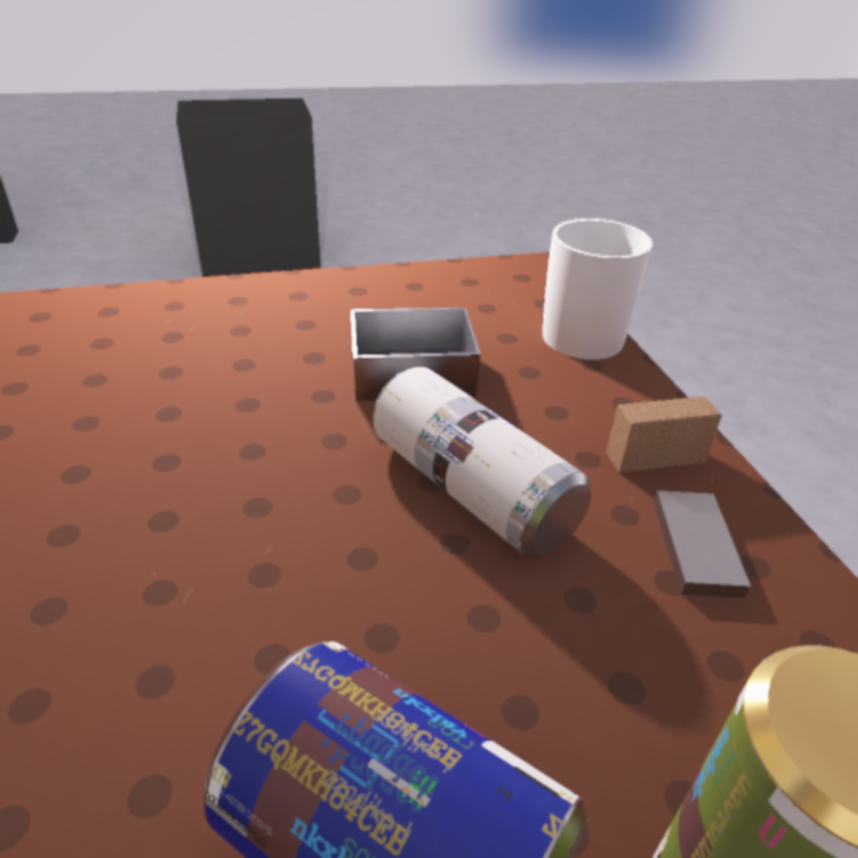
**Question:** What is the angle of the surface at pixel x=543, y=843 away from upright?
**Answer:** 83 degrees

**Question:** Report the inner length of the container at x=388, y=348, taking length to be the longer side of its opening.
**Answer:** 8 cm

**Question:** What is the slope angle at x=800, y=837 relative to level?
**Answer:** 90 degrees

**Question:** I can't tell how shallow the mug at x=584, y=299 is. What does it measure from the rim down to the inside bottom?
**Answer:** 8 cm

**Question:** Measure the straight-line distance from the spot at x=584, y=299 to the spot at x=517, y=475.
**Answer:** 21 cm

